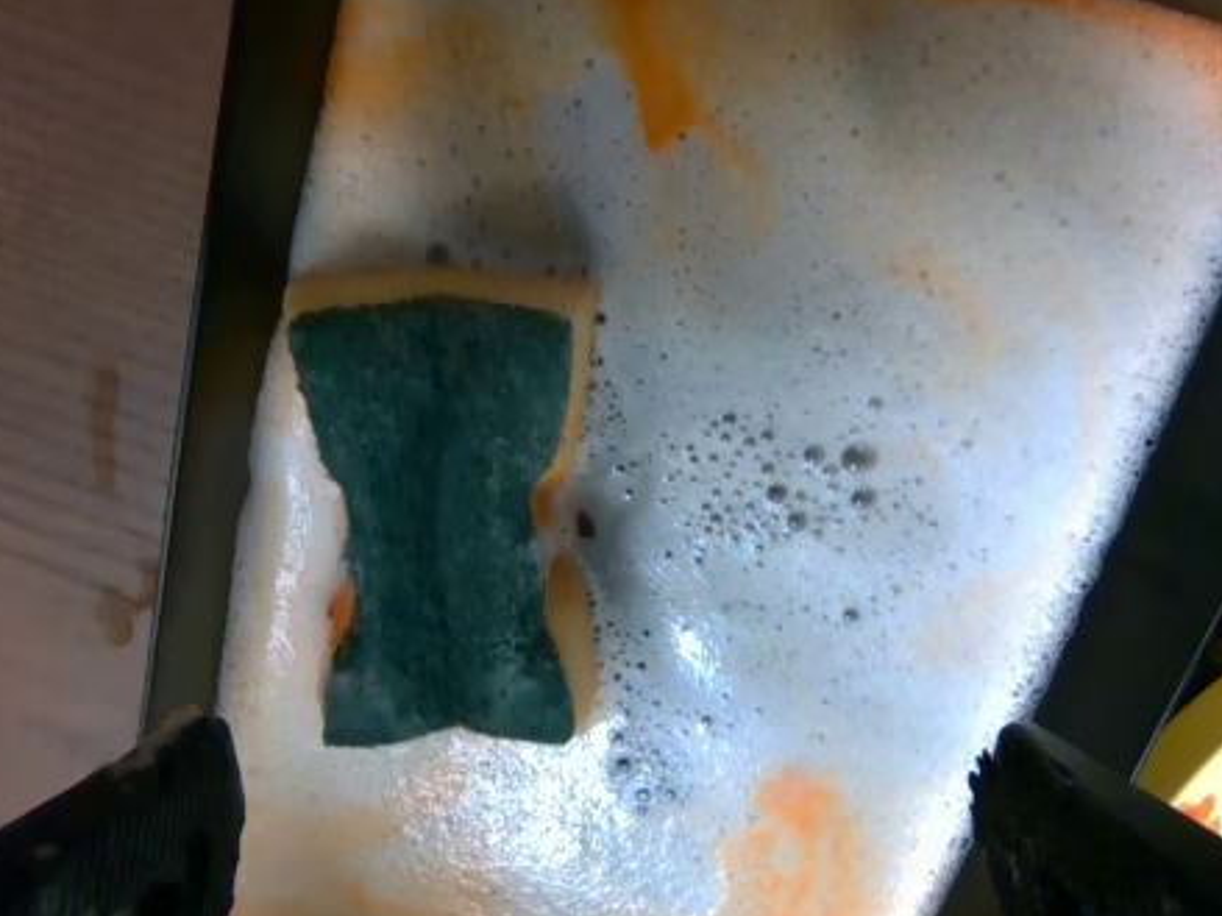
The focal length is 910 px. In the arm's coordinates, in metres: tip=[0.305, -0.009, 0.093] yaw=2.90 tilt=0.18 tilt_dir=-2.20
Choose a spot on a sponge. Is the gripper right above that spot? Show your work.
Sponge: pixel (443, 513)
Going straight down, the gripper lands at: (574, 476)
Offset right in the picture ≈ -0.024 m
Offset up in the picture ≈ -0.001 m
Picture right, in the arm's axes = (cos(yaw), sin(yaw)) = (cos(2.90), sin(2.90)) = (-0.971, 0.239)
Picture up, in the arm's axes = (-sin(yaw), cos(yaw)) = (-0.239, -0.971)
Move = offset right × picture right + offset up × picture up = -0.024 × (-0.971, 0.239) + (-0.001) × (-0.239, -0.971) = (0.024, -0.005) m
Target = tip + move = (0.305, -0.009) + (0.024, -0.005) = (0.329, -0.014) m
Length of the move = √(0.024² + (-0.005)²) = 0.025 m
Lined up (within 0.02 m)? 0.025 ≥ 0.02, so no
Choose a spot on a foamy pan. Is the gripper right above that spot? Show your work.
Foamy pan: pixel (970, 279)
Going straight down, the gripper lands at: (574, 476)
Offset right in the picture ≈ 0.078 m
Offset up in the picture ≈ 0.041 m
Picture right, in the arm's axes = (cos(yaw), sin(yaw)) = (cos(2.90), sin(2.90)) = (-0.971, 0.239)
Picture up, in the arm's axes = (-sin(yaw), cos(yaw)) = (-0.239, -0.971)
Move = offset right × picture right + offset up × picture up = 0.078 × (-0.971, 0.239) + 0.041 × (-0.239, -0.971) = (-0.086, -0.021) m
Target = tip + move = (0.305, -0.009) + (-0.086, -0.021) = (0.219, -0.030) m
Length of the move = √((-0.086)² + (-0.021)²) = 0.089 m
Lined up (within 0.02 m)? 0.089 ≥ 0.02, so no
